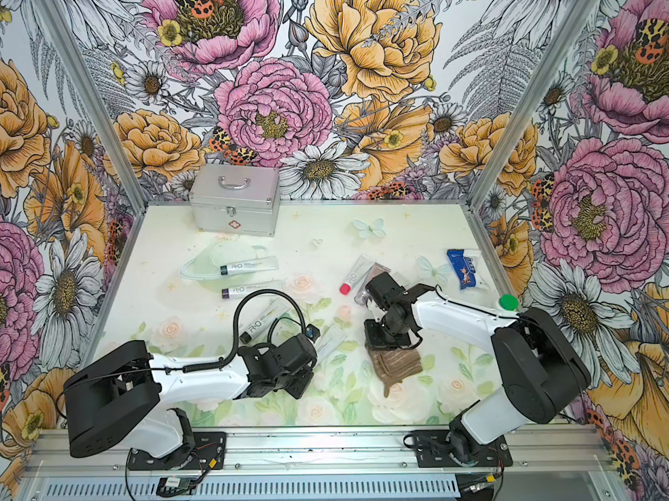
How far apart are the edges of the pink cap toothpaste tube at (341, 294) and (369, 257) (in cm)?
15.9
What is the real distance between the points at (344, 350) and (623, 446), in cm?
59.4
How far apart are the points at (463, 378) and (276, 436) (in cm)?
47.2
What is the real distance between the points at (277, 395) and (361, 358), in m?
0.231
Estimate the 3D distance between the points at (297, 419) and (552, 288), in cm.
73.0
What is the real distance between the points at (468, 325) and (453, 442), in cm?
30.0
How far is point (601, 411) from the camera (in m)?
0.770
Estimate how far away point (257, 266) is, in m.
1.052
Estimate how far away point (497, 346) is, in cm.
47.6
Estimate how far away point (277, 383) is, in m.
0.673
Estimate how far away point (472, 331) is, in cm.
54.1
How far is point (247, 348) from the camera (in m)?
0.638
